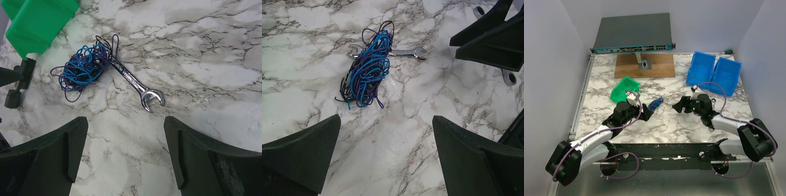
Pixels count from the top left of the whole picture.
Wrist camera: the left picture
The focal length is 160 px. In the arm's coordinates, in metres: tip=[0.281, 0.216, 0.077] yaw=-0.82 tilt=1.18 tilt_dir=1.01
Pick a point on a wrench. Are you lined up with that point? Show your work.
Wrench: at (137, 83)
Going straight down, the gripper lands at: (153, 124)
Offset right in the picture ≈ -0.019 m
Offset up in the picture ≈ 0.055 m
Picture right, in the arm's axes = (cos(yaw), sin(yaw)) = (cos(-0.82), sin(-0.82)) = (0.682, -0.731)
Picture up, in the arm's axes = (-sin(yaw), cos(yaw)) = (0.731, 0.682)
Move = offset right × picture right + offset up × picture up = -0.019 × (0.682, -0.731) + 0.055 × (0.731, 0.682) = (0.027, 0.051) m
Goal = tip + move = (0.281, 0.216) + (0.027, 0.051) = (0.308, 0.267) m
Length of the move = √(0.027² + 0.051²) = 0.058 m
Lined up (within 0.02 m)? 0.058 ≥ 0.02, so no
